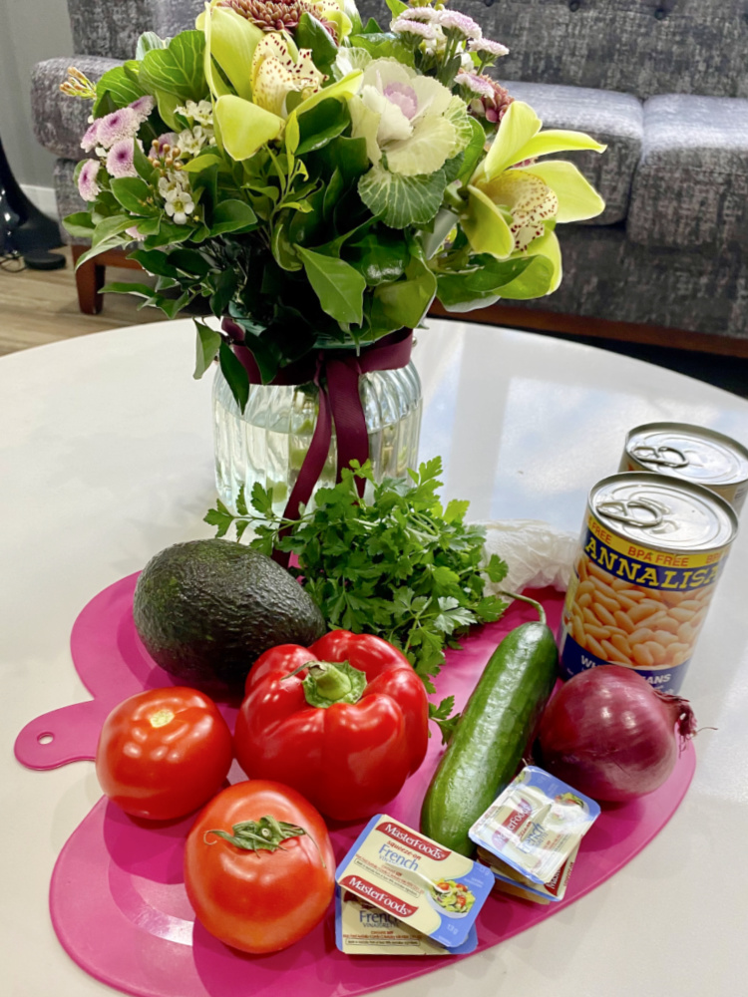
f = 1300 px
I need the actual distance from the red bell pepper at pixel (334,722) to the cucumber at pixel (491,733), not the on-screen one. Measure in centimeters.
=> 8.6 cm
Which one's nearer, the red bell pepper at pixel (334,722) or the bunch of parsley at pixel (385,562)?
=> the red bell pepper
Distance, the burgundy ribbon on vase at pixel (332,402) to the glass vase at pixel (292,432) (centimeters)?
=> 5.1 cm
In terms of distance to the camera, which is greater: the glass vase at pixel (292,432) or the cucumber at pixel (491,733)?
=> the glass vase
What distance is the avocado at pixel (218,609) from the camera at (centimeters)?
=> 66.8 cm
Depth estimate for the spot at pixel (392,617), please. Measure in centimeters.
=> 72.5 cm
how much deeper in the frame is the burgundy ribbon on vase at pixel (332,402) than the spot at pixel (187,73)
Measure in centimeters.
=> 10.2 cm
